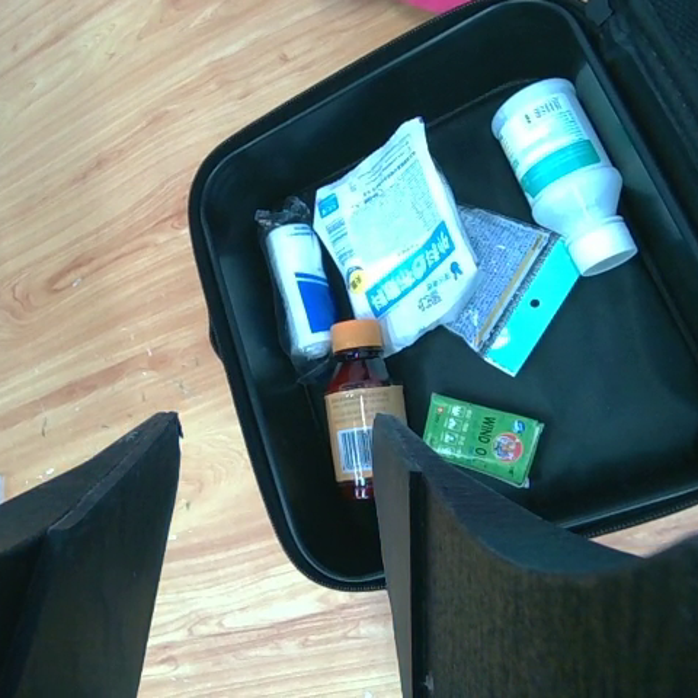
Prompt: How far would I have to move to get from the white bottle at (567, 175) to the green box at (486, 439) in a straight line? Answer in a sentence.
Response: It comes to 140 millimeters.

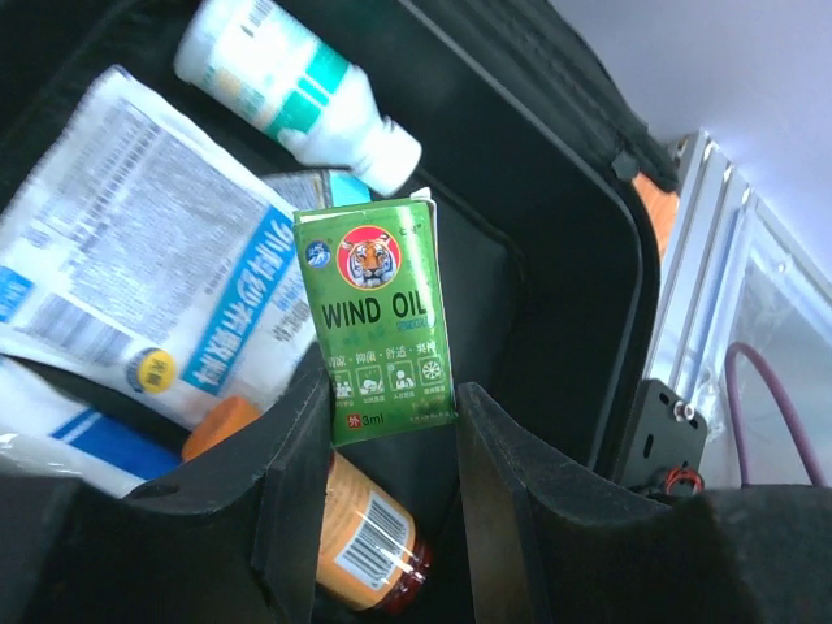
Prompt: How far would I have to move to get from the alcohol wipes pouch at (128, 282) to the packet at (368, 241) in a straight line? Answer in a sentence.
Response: It comes to 96 millimeters.

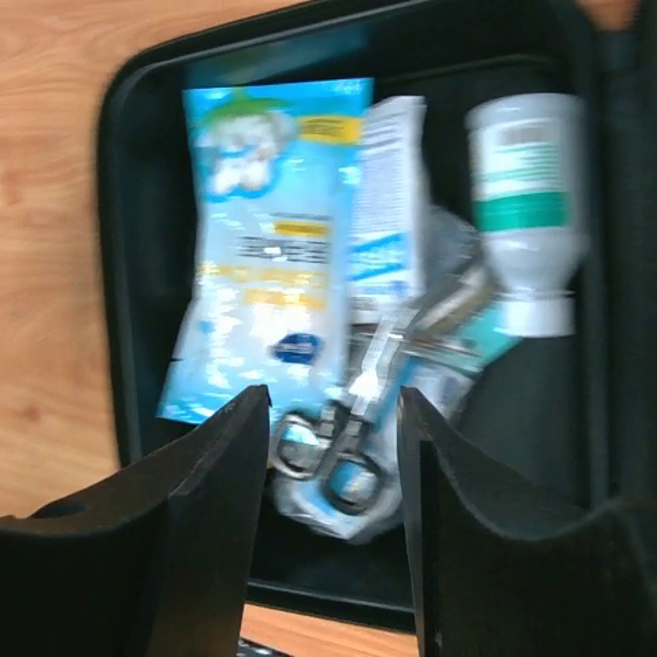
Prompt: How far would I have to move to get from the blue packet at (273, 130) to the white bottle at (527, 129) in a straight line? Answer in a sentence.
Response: It comes to 121 millimeters.

